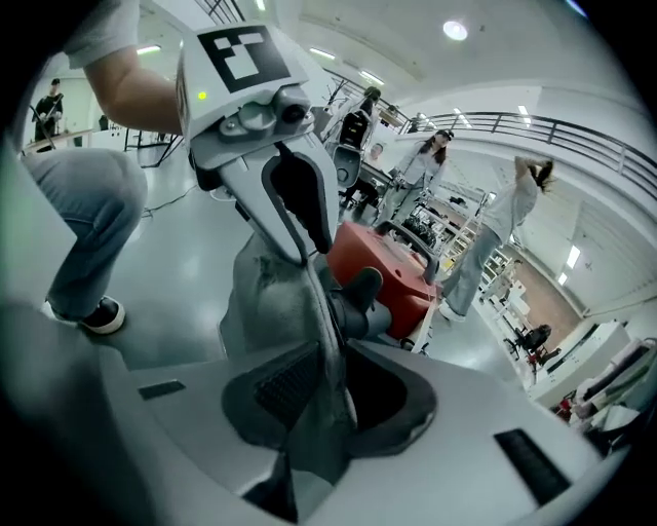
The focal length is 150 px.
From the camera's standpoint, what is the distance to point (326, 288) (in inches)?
8.75

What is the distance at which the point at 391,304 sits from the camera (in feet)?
0.58

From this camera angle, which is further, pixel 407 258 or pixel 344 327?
pixel 407 258

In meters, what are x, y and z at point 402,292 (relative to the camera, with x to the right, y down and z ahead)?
(0.085, 0.035, 0.168)

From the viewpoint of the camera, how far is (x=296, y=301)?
0.425 feet

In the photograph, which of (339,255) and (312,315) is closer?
(312,315)

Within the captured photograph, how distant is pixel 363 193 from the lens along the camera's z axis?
2.67m

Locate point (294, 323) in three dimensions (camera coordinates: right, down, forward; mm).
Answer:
(-30, 52, 126)

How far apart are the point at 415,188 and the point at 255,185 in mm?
1964

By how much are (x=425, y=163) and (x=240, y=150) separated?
6.456 feet

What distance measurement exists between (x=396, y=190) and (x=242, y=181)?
6.633ft

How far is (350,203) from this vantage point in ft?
8.89

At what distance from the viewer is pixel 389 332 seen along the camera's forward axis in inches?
7.68

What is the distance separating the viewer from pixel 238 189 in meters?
0.10

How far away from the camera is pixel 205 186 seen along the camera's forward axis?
10.5cm

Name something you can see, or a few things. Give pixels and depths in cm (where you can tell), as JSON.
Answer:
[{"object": "dark stubby inlet", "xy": [360, 292], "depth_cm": 15.6}, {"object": "red vacuum cleaner", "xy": [396, 269], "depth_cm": 18.0}, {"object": "grey fabric dust bag", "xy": [269, 299]}]

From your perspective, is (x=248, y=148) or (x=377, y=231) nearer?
(x=248, y=148)
